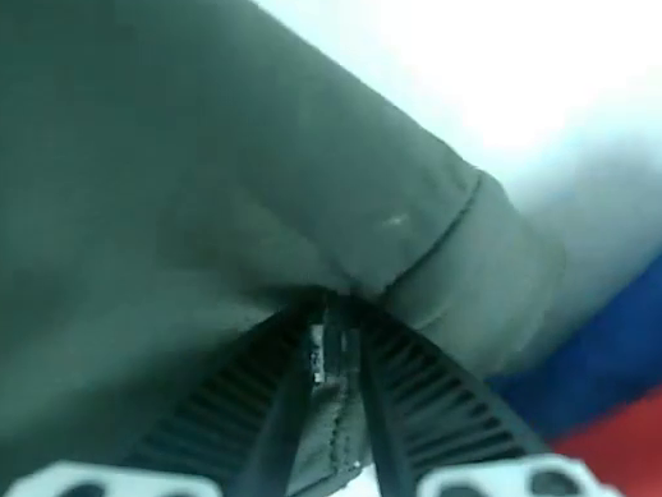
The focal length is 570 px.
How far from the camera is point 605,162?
121 mm

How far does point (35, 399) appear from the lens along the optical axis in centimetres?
13.7

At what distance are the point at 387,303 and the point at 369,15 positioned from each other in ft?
0.195

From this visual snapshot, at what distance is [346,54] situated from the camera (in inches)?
4.47

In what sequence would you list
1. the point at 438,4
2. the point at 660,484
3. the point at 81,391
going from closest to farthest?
the point at 660,484 → the point at 438,4 → the point at 81,391

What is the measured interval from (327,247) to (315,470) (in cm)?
5.7

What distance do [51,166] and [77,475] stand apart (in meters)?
0.064

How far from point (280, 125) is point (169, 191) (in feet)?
0.087

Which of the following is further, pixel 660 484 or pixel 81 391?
pixel 81 391

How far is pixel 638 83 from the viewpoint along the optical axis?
0.115m

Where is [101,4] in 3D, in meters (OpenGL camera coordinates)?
(-0.041, 0.044, -0.106)

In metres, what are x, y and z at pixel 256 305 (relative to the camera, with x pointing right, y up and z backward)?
(-0.016, -0.013, -0.129)

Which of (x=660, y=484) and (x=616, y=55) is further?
(x=616, y=55)

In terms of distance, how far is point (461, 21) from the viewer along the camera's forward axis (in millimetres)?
112

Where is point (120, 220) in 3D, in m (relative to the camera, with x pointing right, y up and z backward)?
(-0.043, 0.006, -0.122)

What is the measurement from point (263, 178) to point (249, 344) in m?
0.033

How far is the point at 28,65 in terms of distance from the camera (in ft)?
0.360

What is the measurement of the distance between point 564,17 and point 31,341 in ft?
0.431

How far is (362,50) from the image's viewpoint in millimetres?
114

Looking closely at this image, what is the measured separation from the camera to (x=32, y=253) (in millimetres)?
124

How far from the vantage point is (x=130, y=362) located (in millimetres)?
134

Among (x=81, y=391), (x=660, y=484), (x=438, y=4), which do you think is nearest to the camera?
(x=660, y=484)

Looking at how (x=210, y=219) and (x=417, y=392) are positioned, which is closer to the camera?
(x=417, y=392)
